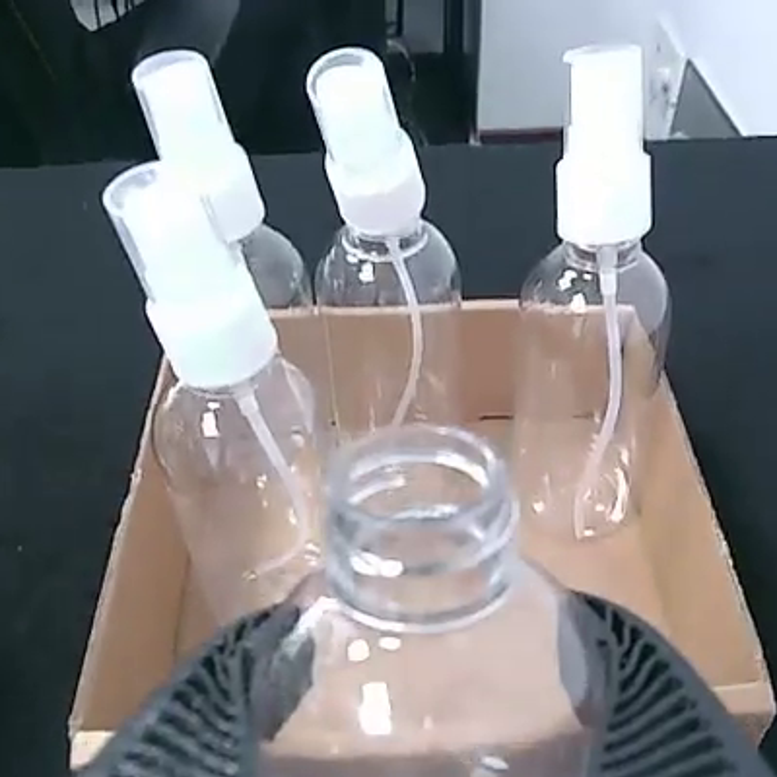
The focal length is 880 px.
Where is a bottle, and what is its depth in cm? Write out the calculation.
Position in the image: (591, 344)
Edge pixels: (582, 539), (610, 46)
Size in the image = sqrt((610 - 582)^2 + (539 - 46)^2) = 494 px
Actual size ≈ 14.2 cm
Distance = focal length * actual size / size in the image = 880 * 14.2 / 494 = 25.3 cm
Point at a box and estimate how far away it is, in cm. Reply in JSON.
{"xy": [665, 564], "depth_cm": 26.0}
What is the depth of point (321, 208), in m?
0.387
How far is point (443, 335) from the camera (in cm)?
25.7
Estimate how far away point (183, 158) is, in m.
0.209
